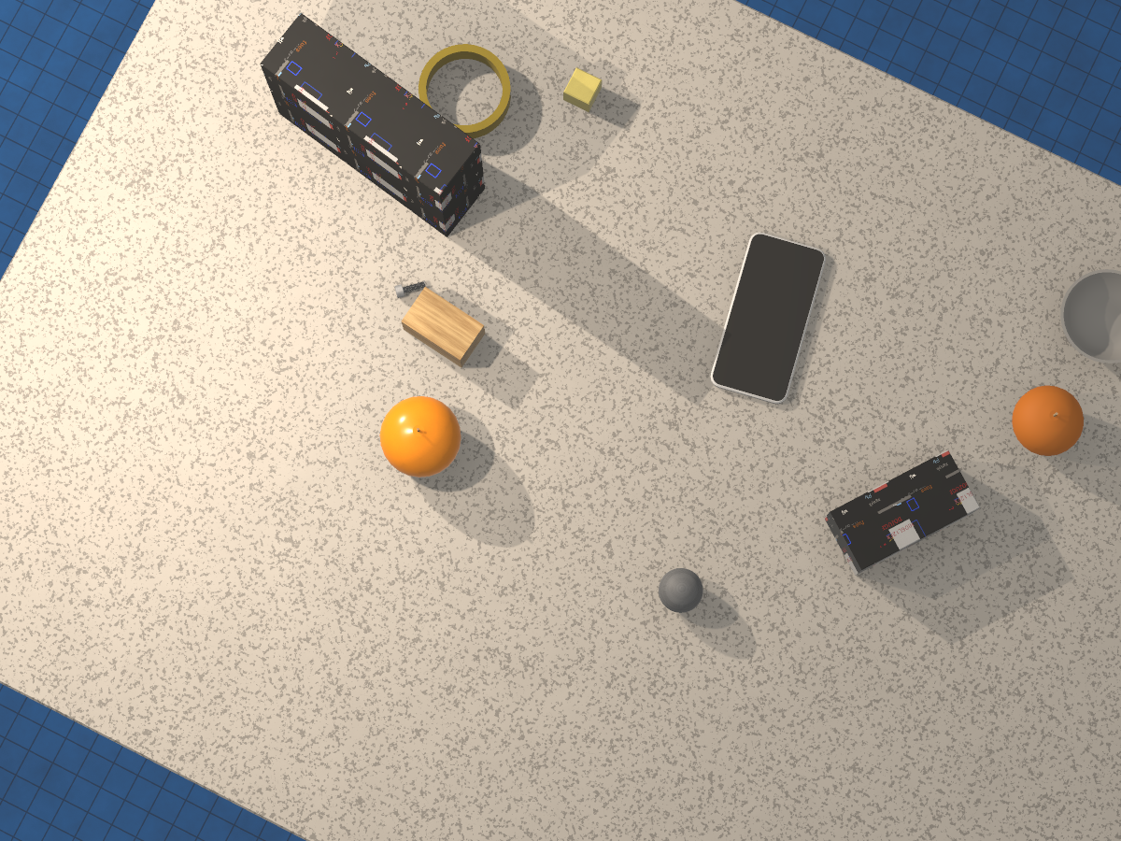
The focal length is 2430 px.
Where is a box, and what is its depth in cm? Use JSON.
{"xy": [375, 124], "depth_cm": 225.7}
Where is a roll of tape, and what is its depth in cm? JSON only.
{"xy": [478, 56], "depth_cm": 242.3}
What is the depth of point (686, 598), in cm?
231.2
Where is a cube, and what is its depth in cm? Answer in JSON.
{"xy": [582, 90], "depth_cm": 240.5}
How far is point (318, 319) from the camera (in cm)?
239.5
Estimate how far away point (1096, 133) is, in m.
3.338
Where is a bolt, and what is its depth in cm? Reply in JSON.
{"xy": [407, 289], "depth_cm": 239.2}
